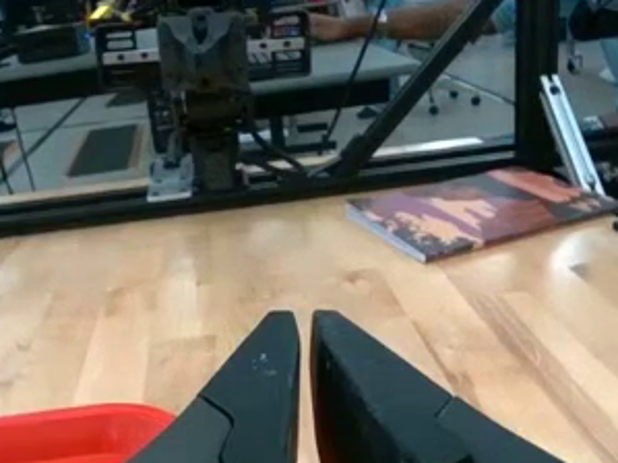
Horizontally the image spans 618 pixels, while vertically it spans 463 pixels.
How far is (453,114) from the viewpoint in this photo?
4.371 meters

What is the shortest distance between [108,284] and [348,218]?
0.259 metres

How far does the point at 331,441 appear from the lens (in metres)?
0.090

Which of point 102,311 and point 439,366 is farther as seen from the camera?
point 102,311

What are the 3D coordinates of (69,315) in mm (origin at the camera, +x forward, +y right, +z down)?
(550, -204, 71)

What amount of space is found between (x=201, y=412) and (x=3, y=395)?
1.428 feet

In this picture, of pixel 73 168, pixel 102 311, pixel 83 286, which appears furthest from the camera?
pixel 73 168

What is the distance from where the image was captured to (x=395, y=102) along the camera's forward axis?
0.773 metres

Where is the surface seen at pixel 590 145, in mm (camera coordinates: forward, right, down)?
(824, 328, -101)

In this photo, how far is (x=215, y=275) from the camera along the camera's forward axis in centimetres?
60.4

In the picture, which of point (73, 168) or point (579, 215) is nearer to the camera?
point (579, 215)

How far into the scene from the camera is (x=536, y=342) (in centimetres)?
46.1

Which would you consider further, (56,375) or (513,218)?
(513,218)

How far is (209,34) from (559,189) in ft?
1.311

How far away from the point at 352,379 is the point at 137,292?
528 millimetres

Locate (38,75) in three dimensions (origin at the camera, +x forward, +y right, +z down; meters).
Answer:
(1.115, -0.469, -0.270)

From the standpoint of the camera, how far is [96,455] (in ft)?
1.222

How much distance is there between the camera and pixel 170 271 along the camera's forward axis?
2.044 feet

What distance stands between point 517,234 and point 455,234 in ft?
0.177

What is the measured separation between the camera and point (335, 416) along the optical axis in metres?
0.087

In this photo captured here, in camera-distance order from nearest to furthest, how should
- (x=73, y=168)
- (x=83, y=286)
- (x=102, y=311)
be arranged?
(x=102, y=311) < (x=83, y=286) < (x=73, y=168)

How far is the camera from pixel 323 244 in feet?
2.142

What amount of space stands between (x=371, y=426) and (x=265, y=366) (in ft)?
0.054
